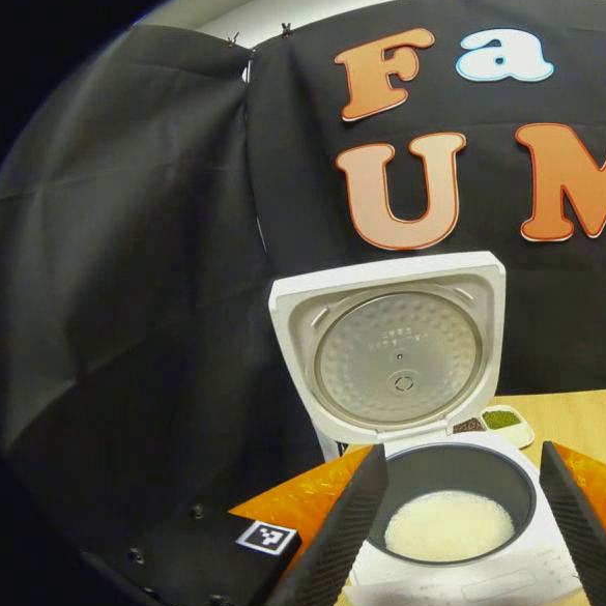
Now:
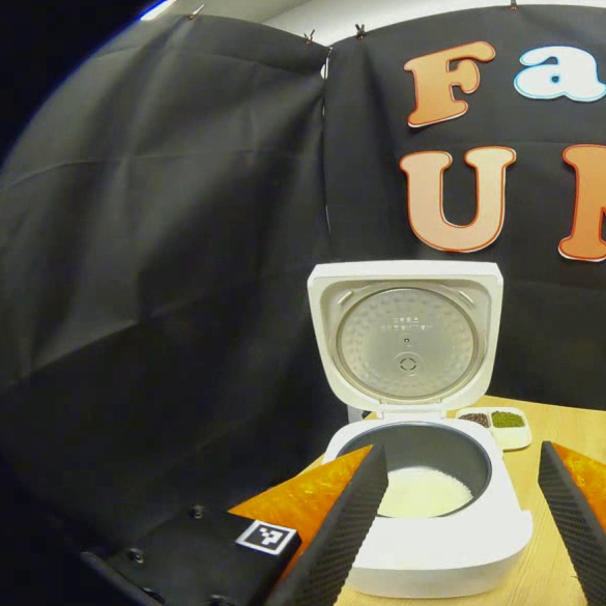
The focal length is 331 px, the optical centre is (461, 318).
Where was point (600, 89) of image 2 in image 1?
[546, 68]
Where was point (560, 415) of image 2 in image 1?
[552, 405]
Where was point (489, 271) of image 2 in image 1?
[487, 261]
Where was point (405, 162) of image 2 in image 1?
[342, 159]
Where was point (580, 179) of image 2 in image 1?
[536, 159]
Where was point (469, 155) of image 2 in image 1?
[414, 145]
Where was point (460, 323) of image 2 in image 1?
[460, 326]
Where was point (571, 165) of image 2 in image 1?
[525, 145]
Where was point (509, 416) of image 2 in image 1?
[501, 415]
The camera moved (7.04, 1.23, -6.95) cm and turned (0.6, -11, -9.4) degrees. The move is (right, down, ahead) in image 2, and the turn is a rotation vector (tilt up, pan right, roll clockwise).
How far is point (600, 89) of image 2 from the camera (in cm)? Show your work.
Same point in image 1: (546, 68)
Lens distortion: too large to triangulate
Depth by eye: about 57.9 cm
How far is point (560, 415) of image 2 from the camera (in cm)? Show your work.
Same point in image 1: (552, 405)
Lens distortion: too large to triangulate
Depth by eye: about 78.0 cm
